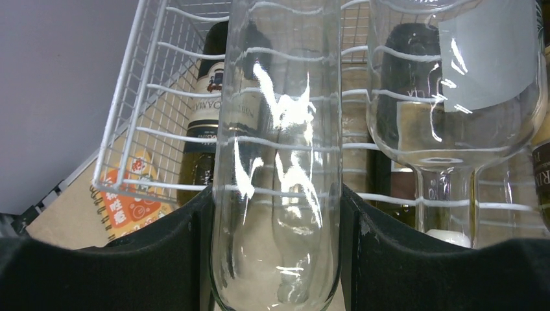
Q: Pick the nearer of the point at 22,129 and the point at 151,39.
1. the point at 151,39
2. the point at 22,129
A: 1.
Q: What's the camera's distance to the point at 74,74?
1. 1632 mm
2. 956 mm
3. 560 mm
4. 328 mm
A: 4.
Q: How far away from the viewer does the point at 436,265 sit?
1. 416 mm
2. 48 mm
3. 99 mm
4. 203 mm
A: 2.
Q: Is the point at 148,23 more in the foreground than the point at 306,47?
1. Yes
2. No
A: 2.
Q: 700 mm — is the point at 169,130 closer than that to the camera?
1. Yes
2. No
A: 1.
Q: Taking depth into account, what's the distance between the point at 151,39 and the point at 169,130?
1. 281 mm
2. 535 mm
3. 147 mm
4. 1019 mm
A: 3.
